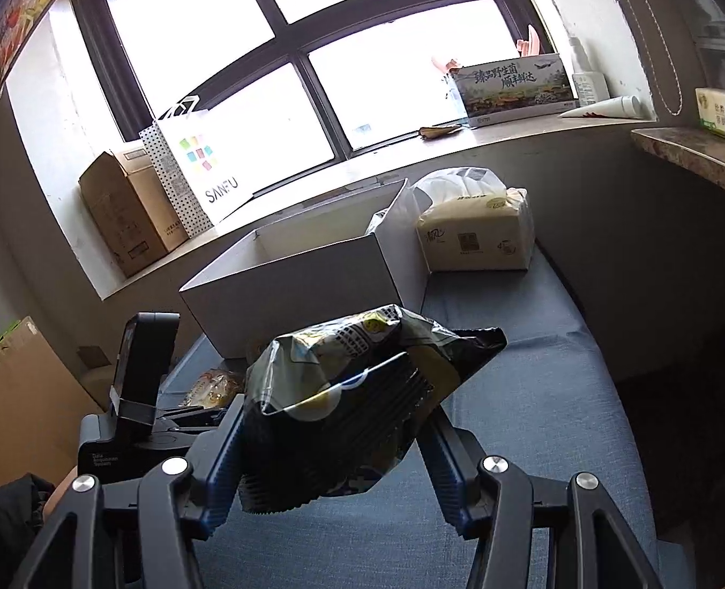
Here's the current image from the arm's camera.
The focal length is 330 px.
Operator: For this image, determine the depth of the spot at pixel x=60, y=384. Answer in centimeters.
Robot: 63.3 centimeters
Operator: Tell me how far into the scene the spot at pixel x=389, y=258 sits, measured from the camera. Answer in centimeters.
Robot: 30.0 centimeters
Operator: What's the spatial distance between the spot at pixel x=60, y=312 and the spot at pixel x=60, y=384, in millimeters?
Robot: 466 millimeters
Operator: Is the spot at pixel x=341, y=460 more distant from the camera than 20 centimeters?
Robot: nope
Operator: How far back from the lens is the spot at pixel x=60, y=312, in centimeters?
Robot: 90.3 centimeters
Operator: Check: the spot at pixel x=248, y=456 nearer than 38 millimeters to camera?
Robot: nope
